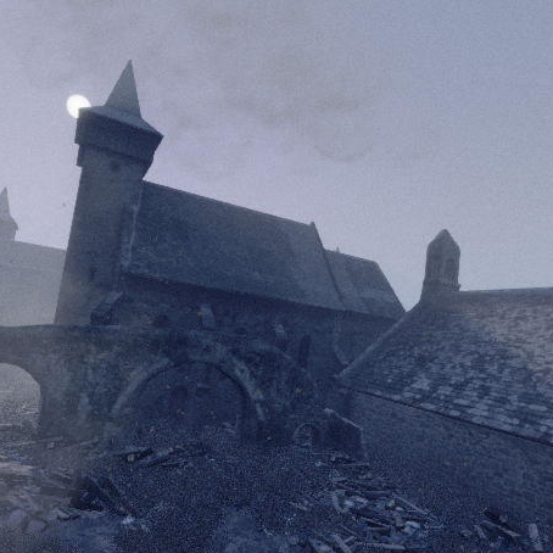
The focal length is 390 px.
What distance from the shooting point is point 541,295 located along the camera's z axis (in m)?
19.8

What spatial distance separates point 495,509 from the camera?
12.2 metres

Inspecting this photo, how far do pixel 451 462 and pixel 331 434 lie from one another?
489 centimetres

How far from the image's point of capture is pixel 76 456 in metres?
12.0

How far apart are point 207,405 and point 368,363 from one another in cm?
926

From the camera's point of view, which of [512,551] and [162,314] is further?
[162,314]

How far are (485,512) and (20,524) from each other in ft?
42.2

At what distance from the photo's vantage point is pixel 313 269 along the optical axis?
84.1 ft

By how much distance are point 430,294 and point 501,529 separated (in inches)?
599

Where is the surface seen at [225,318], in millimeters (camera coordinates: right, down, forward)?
(-2768, 2309, 20767)

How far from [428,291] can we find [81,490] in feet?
71.1

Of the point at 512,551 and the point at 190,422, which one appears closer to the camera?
the point at 512,551

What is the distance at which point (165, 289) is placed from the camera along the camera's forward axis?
19313mm

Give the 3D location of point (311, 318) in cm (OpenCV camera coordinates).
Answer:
(202, 258, 2342)

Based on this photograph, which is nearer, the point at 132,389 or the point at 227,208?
the point at 132,389

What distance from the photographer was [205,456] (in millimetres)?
14302

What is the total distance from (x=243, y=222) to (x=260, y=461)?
15.2 metres

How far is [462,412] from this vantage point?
15.6 m

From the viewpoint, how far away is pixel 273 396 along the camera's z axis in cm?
1670

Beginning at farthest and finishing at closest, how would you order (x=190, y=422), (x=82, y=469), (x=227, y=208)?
1. (x=227, y=208)
2. (x=190, y=422)
3. (x=82, y=469)

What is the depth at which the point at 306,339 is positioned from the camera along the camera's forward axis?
927 inches

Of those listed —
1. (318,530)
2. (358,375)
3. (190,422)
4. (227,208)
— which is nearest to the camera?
(318,530)

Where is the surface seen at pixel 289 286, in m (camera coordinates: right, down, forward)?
(0.70, 0.68, 23.32)
